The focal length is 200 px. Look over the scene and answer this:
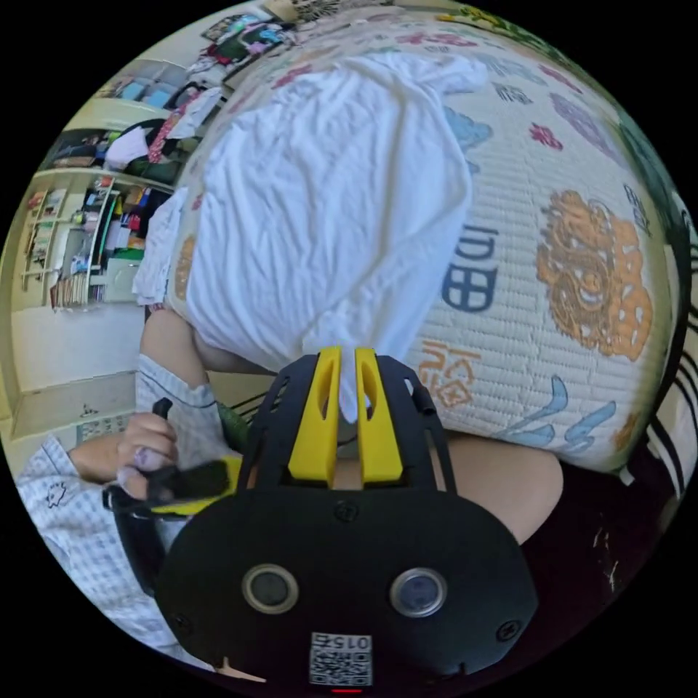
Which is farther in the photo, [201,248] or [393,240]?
[201,248]

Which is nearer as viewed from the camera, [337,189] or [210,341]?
[337,189]

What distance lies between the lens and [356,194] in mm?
185

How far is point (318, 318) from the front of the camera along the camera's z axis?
22.5 cm

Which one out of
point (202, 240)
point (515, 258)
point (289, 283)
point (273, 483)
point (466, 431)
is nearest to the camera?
point (273, 483)

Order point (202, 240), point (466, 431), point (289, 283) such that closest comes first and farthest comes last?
1. point (466, 431)
2. point (289, 283)
3. point (202, 240)

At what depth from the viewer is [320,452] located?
6.5 cm

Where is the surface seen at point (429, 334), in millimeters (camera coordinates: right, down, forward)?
(72, -18, 179)

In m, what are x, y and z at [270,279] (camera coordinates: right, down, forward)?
(-0.107, -0.098, 0.247)

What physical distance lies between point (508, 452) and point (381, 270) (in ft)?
0.742

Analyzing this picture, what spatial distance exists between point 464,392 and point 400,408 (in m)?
0.127

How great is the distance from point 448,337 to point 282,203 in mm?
267

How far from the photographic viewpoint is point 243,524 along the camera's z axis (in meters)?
0.038

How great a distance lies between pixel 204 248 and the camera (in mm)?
315

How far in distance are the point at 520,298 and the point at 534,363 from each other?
0.060 m

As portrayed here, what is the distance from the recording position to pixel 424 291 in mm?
175

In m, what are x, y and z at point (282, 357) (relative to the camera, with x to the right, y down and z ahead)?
(-0.093, 0.005, 0.268)

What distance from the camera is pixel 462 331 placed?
0.546ft

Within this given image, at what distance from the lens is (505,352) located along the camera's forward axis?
0.152 m

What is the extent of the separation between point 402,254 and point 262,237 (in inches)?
7.82

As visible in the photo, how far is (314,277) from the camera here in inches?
8.66

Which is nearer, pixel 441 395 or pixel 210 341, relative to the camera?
pixel 441 395

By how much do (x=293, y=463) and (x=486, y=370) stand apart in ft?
0.575
